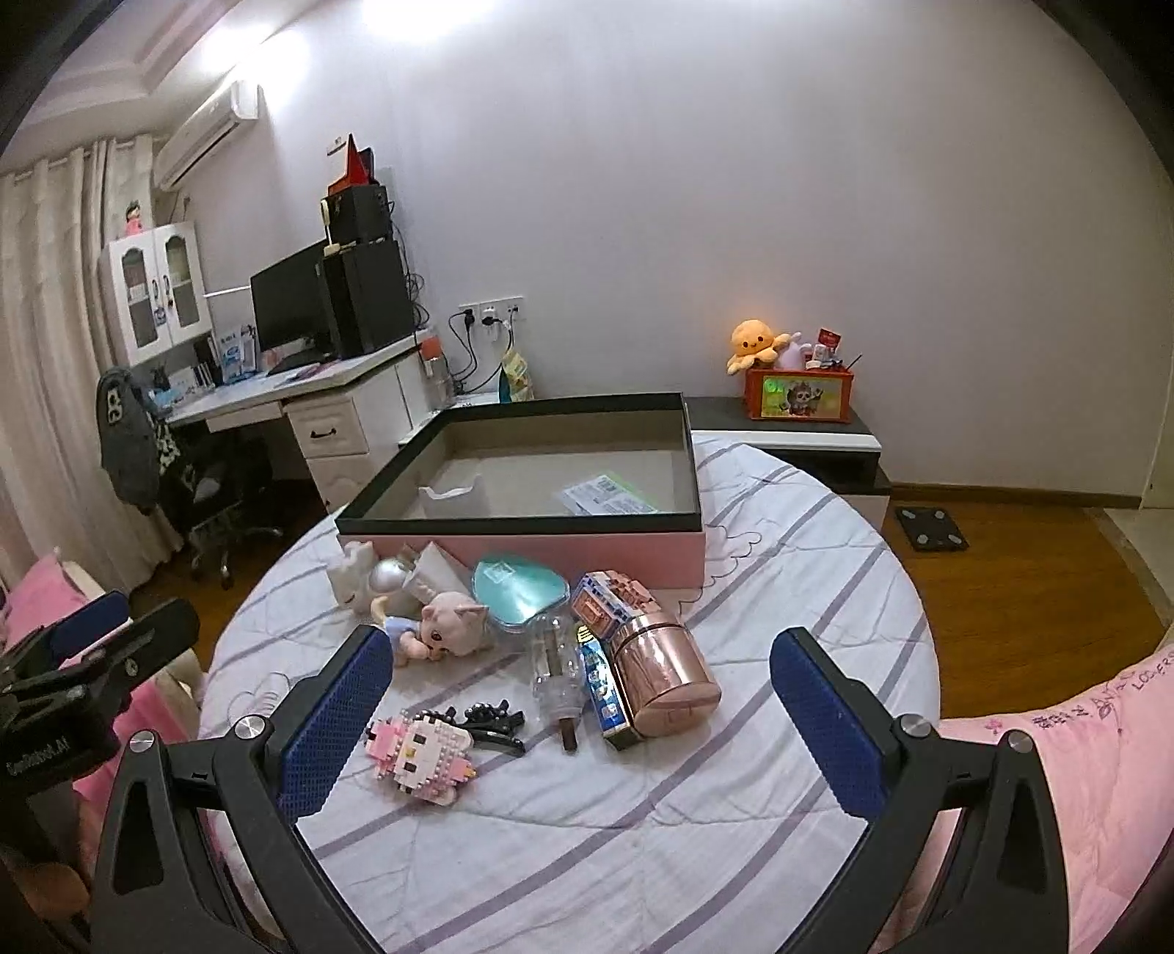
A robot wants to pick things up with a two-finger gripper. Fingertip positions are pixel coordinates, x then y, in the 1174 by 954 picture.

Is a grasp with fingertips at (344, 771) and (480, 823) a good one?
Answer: No

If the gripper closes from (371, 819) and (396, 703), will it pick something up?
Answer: Yes

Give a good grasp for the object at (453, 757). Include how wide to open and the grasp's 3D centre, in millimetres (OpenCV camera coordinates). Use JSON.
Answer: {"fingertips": [[363, 789], [492, 700]], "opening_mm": 90, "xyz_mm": [-80, 129, 206]}

